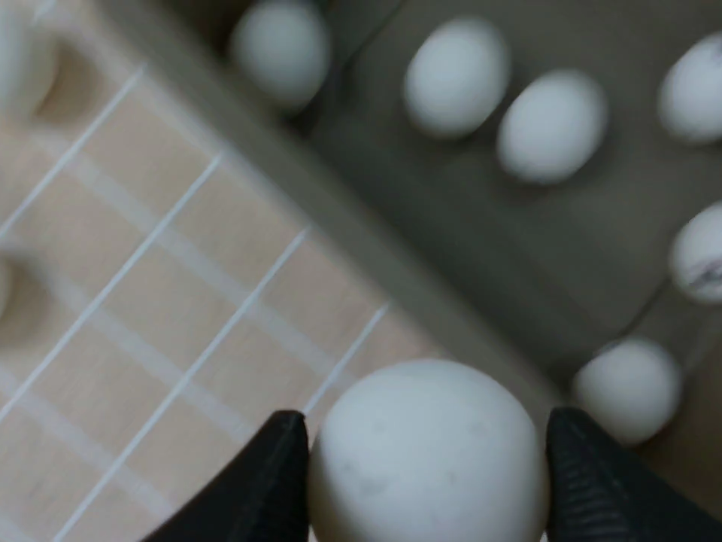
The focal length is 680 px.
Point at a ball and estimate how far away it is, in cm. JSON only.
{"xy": [429, 465], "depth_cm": 9.7}
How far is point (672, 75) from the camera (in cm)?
29.6
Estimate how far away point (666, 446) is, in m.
0.290
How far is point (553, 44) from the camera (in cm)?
31.7
